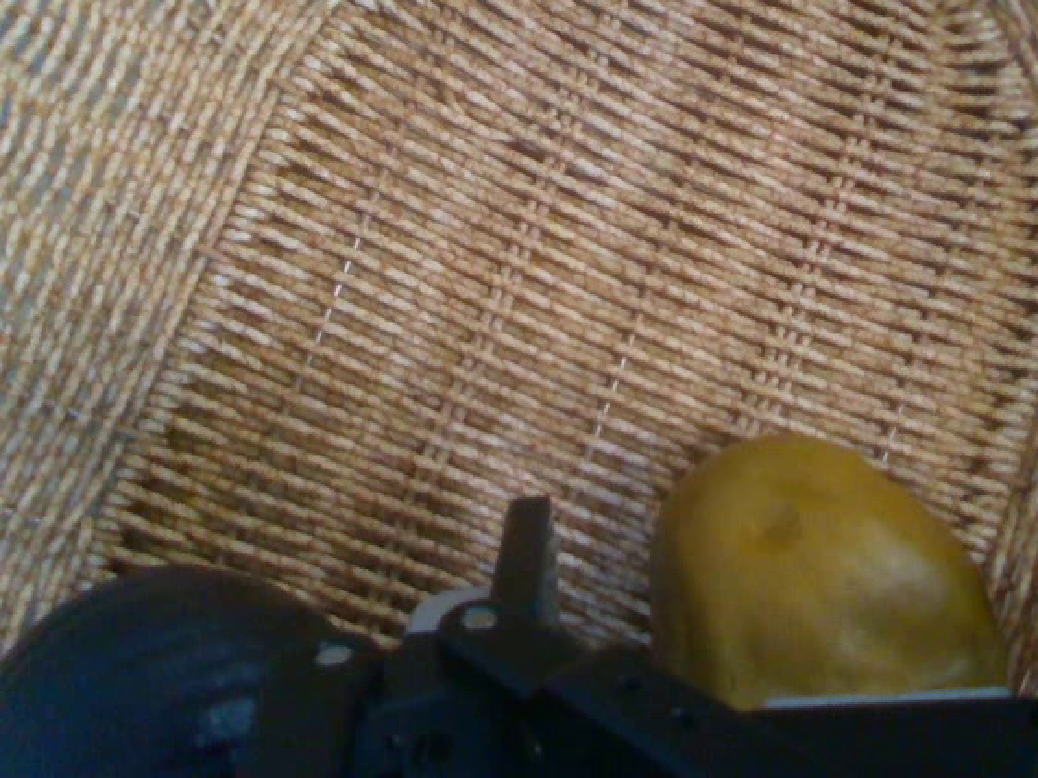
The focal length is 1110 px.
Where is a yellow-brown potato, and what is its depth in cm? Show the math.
Pixel: (806, 579)
Opposite edges: (653, 581), (964, 553)
Size in the image = √((964 - 653)² + (581 - 553)²) = 312 px
True size ≈ 5.4 cm
Distance from the camera = focal length × true size / size in the image = 1110 × 5.4 / 312 = 19.2 cm
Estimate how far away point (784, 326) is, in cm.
23.4
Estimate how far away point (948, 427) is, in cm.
23.1
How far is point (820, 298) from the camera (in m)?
0.24
